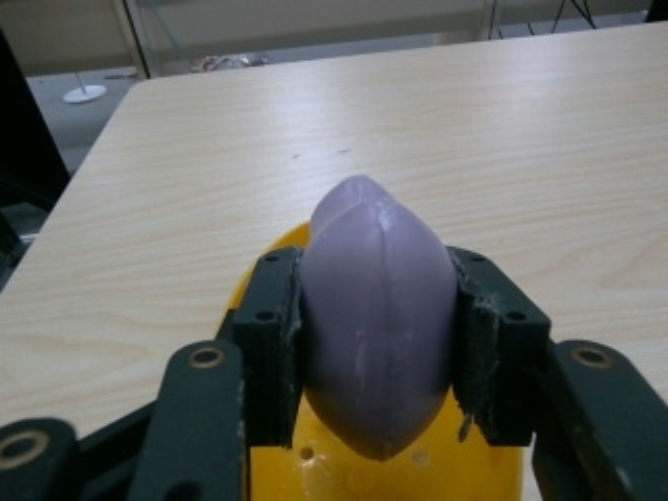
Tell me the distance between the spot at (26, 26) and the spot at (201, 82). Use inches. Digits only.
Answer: 49.2
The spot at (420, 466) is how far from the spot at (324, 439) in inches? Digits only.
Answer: 1.1
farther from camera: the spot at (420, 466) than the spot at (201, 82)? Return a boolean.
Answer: false
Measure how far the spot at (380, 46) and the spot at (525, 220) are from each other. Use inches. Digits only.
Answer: 58.2
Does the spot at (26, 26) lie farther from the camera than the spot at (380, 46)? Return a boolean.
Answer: false
